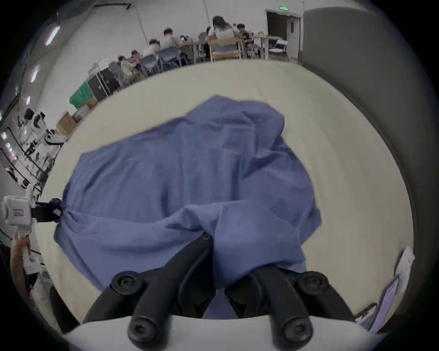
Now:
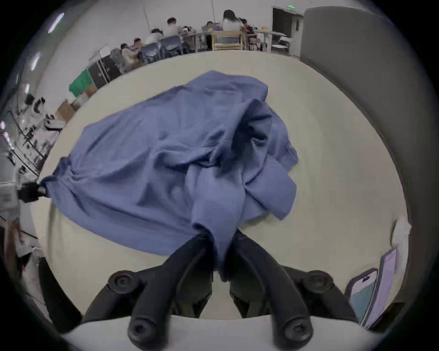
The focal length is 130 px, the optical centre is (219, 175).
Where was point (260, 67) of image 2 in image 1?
[264, 78]
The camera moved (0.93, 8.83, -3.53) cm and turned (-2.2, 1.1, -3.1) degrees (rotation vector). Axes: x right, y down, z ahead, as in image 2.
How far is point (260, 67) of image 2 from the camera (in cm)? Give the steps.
In image 1: (264, 78)
Lens distortion: too large to triangulate
Depth: about 42.1 cm
